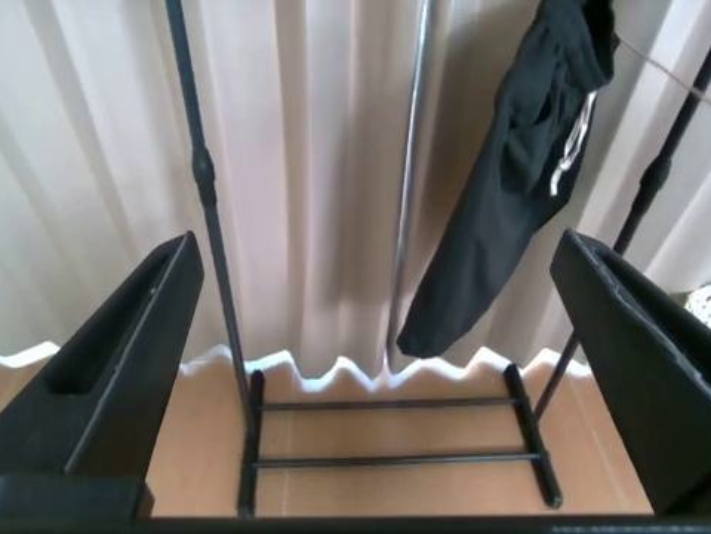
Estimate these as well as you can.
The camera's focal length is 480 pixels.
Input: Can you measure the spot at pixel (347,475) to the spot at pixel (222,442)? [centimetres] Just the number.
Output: 34.6
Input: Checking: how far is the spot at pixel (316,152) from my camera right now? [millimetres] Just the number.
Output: 958
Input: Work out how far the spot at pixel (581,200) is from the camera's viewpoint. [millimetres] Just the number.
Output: 1063
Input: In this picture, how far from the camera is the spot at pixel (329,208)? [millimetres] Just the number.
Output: 1061
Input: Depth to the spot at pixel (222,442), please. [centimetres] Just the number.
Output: 130.2
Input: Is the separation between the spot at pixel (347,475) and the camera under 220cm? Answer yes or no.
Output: yes
